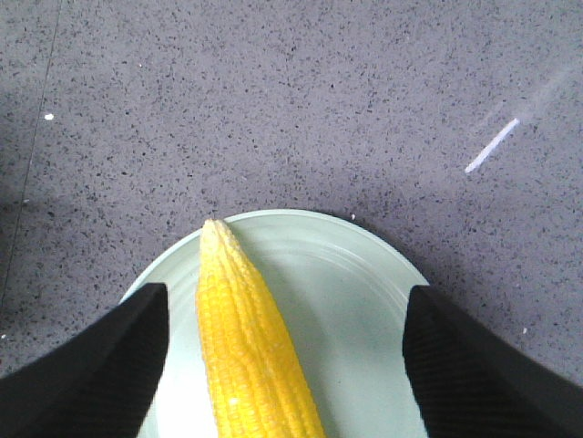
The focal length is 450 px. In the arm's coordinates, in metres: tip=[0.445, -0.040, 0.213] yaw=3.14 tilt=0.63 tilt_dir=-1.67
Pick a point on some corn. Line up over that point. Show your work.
Corn: pixel (258, 387)
Where the gripper would land: (271, 321)
Error right in the image ≈ -0.006 m
Error up in the image ≈ -0.029 m
Image right, in the arm's axes = (cos(yaw), sin(yaw)) = (cos(3.14), sin(3.14)) = (-1.000, 0.002)
Image up, in the arm's axes = (-sin(yaw), cos(yaw)) = (-0.002, -1.000)
Move = error right * image right + error up * image up = -0.006 * (-1.000, 0.002) + (-0.029) * (-0.002, -1.000) = (0.006, 0.029) m
New position = tip + move = (0.445, -0.040) + (0.006, 0.029) = (0.451, -0.011) m
Distance to move = sqrt(0.006^2 + 0.029^2) = 0.030 m
Lined up to begin with (within 0.02 m)? 0.030 >= 0.02, so no
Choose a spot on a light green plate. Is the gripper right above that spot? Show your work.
Light green plate: pixel (339, 283)
Where the gripper would land: (271, 321)
Error right in the image ≈ 0.040 m
Error up in the image ≈ 0.022 m
Image right, in the arm's axes = (cos(yaw), sin(yaw)) = (cos(3.14), sin(3.14)) = (-1.000, 0.002)
Image up, in the arm's axes = (-sin(yaw), cos(yaw)) = (-0.002, -1.000)
Move = error right * image right + error up * image up = 0.040 * (-1.000, 0.002) + 0.022 * (-0.002, -1.000) = (-0.040, -0.022) m
New position = tip + move = (0.445, -0.040) + (-0.040, -0.022) = (0.405, -0.062) m
Distance to move = sqrt((-0.040)^2 + (-0.022)^2) = 0.046 m
Lined up (within 0.02 m)? 0.046 >= 0.02, so no
